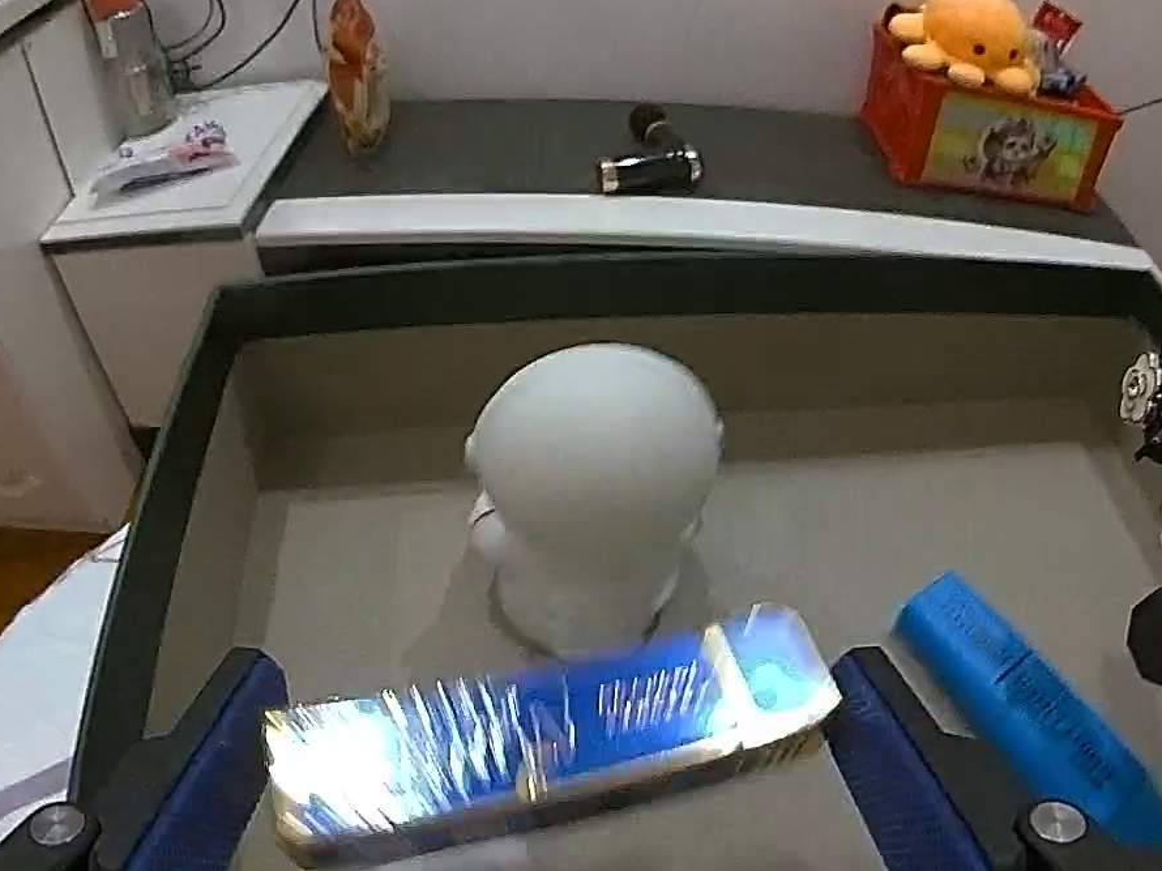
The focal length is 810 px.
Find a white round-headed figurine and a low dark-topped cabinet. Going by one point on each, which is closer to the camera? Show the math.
White round-headed figurine: at (589, 490), depth ≈ 15.0 cm
Low dark-topped cabinet: at (739, 163), depth ≈ 96.2 cm
Compare the depths: 15.0 < 96.2
Closer: white round-headed figurine
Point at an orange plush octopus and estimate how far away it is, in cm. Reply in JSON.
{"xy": [968, 33], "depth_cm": 79.5}
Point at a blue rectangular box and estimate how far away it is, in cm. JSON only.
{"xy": [1046, 712], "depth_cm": 15.0}
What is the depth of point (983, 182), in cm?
92.6
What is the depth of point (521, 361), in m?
0.208
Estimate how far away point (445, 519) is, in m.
0.208
